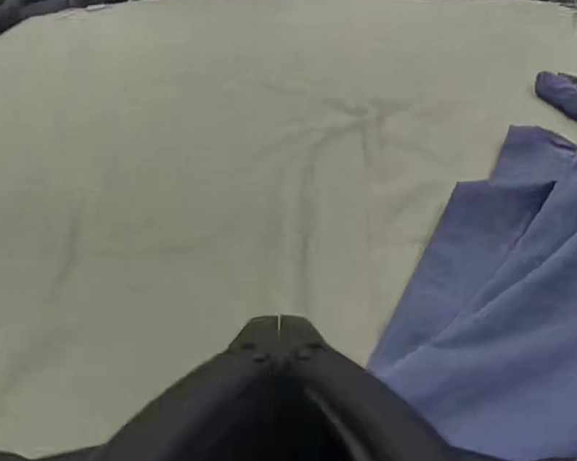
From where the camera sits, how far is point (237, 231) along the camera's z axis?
300 mm

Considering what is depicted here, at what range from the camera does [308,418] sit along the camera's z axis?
92mm

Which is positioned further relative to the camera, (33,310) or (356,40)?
(356,40)

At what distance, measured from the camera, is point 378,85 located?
0.463m

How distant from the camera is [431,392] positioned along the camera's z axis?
0.204 m

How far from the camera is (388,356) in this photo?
223 millimetres

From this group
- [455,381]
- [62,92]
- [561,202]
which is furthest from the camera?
[62,92]

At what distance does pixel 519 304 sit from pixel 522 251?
46 mm

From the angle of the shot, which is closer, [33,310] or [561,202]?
[33,310]

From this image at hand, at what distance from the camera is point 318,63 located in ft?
1.706

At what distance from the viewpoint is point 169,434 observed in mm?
71

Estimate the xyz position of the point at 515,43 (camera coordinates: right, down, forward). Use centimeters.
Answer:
(38.6, -29.3, 57.3)

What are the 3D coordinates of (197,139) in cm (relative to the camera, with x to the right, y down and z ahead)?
(-9.0, -8.8, 39.3)

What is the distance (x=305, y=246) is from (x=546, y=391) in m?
0.181

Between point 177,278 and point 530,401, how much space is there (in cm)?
22.6

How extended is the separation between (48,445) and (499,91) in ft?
1.799

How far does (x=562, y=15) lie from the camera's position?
726 mm

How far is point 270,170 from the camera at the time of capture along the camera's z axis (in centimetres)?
35.1

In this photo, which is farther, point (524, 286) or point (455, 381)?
point (524, 286)

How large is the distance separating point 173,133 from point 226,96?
3.57 inches

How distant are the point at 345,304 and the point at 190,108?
0.301m

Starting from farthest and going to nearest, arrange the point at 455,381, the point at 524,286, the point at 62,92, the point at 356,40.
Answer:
the point at 356,40 > the point at 62,92 > the point at 524,286 > the point at 455,381

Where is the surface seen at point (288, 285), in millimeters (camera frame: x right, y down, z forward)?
(0, 36, 264)
